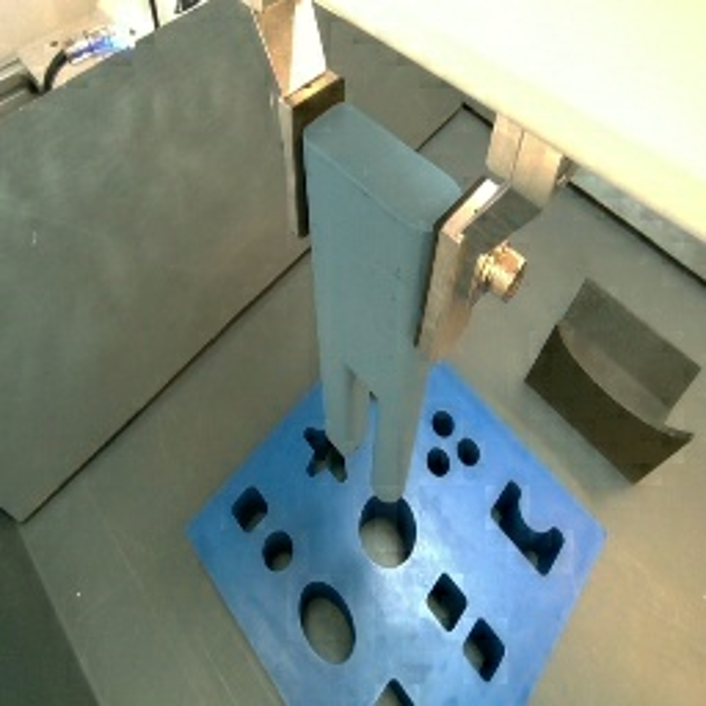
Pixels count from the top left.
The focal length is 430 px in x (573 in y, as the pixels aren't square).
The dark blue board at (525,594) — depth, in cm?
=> The dark blue board at (525,594) sits about 30.8cm away.
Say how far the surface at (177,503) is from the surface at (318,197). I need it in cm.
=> Just about 30.3cm.
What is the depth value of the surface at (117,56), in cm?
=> The depth is 37.1cm.
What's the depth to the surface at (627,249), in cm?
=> 51.4cm.
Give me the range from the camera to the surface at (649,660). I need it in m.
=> It's roughly 0.335m from the lens.
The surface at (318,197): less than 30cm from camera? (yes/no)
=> Yes.
